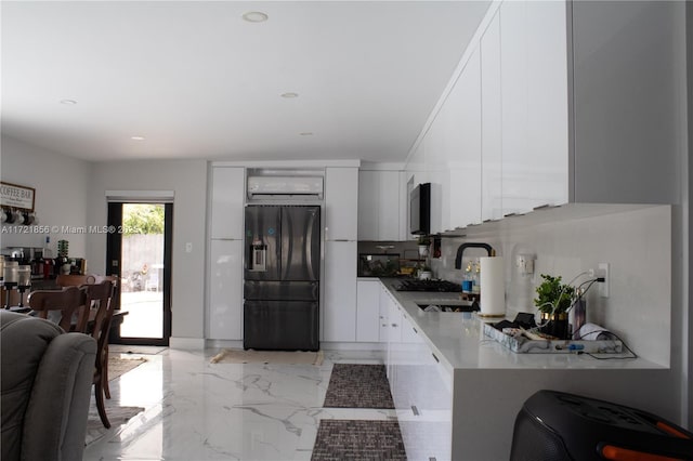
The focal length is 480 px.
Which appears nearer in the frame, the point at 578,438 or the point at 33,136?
the point at 578,438

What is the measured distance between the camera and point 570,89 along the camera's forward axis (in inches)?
56.7

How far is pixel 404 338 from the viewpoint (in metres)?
3.01

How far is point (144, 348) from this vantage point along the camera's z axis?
19.5ft

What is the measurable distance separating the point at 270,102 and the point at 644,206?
270 centimetres

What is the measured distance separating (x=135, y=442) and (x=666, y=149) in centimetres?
330

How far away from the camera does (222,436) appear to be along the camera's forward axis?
10.6 feet

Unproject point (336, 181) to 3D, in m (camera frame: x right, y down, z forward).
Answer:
(-0.13, -0.61, 5.95)

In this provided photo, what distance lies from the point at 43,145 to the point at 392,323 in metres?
4.20

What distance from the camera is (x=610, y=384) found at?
4.95 ft

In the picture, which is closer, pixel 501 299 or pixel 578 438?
pixel 578 438

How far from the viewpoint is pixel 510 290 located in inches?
112

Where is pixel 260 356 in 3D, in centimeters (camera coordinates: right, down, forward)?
(-98, 144, 550)

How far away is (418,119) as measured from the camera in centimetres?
402

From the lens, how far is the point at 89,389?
5.34 ft

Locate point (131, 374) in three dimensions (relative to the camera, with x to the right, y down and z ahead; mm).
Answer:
(-2103, 1415, 4727)

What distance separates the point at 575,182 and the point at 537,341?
0.63 meters

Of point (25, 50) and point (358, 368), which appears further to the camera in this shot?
point (358, 368)

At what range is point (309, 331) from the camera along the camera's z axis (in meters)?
5.71

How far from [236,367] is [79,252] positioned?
102 inches

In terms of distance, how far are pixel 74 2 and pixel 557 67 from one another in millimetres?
2086

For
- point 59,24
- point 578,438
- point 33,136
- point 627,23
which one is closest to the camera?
point 578,438

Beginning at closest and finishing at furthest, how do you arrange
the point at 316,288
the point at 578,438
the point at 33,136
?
the point at 578,438, the point at 33,136, the point at 316,288
